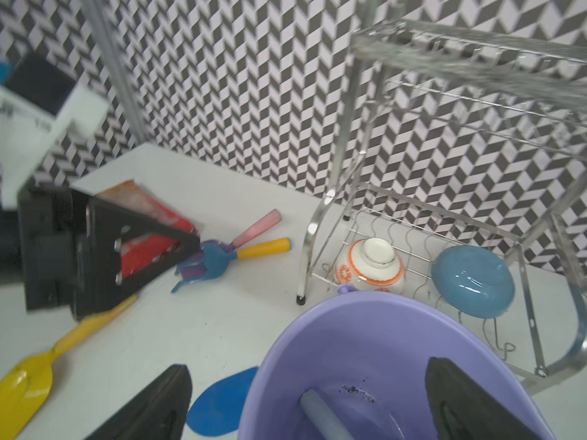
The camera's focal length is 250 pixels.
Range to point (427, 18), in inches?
Roughly 14.8 inches.
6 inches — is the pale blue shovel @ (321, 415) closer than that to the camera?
no
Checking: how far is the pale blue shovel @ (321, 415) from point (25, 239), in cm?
Roughly 28.4 centimetres in a straight line.
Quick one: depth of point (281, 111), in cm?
Around 54.0 centimetres.
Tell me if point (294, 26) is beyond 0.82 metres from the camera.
no
